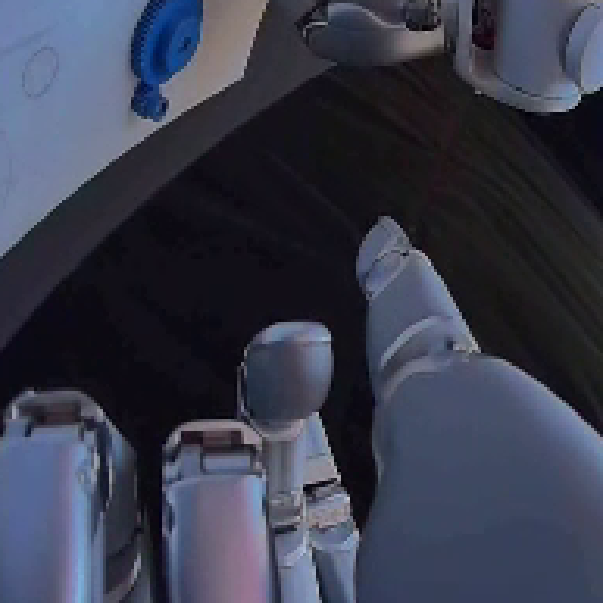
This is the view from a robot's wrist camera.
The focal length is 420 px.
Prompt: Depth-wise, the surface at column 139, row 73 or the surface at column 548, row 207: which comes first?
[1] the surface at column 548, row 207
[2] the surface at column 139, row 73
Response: [2]

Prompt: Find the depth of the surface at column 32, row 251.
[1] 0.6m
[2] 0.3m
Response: [2]

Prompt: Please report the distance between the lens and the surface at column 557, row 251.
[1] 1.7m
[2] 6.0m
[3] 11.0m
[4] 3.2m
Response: [1]

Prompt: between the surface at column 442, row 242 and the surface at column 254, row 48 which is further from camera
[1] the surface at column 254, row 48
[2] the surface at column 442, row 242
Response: [2]

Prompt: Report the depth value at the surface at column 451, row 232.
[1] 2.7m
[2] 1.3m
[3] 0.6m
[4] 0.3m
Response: [2]

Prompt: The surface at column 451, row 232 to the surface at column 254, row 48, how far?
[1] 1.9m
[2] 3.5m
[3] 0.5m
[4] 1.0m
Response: [4]

